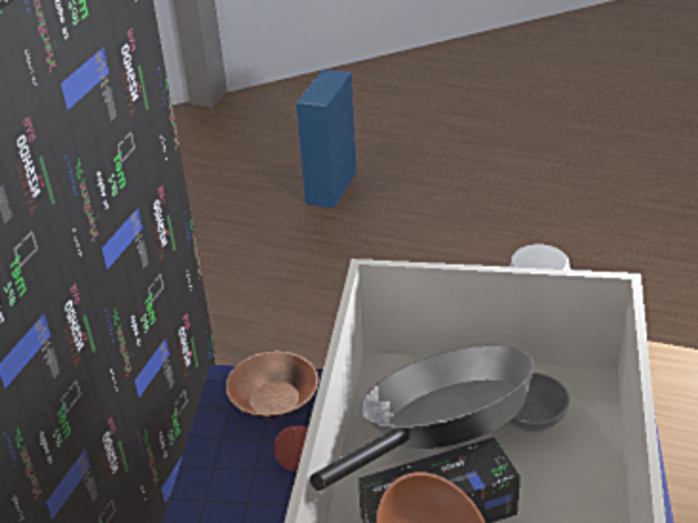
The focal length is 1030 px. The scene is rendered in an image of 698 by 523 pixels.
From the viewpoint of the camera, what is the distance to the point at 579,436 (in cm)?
139.9

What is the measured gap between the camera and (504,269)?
1.434 meters

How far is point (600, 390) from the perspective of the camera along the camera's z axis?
1.468 meters

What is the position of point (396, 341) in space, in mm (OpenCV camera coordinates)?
(71, 120, 1537)

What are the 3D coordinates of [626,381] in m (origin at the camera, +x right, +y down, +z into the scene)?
(0.376, 0.163, 1.388)

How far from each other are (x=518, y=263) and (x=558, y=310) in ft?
0.289

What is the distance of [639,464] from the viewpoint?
120.8cm

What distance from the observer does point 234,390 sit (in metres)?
1.475

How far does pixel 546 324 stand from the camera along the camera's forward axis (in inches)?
57.99

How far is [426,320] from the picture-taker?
59.18 inches

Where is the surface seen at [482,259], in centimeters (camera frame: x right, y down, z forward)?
(36.4, -0.4, 281.2)

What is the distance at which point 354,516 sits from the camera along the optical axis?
1307mm

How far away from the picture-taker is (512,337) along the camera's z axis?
149.8 centimetres
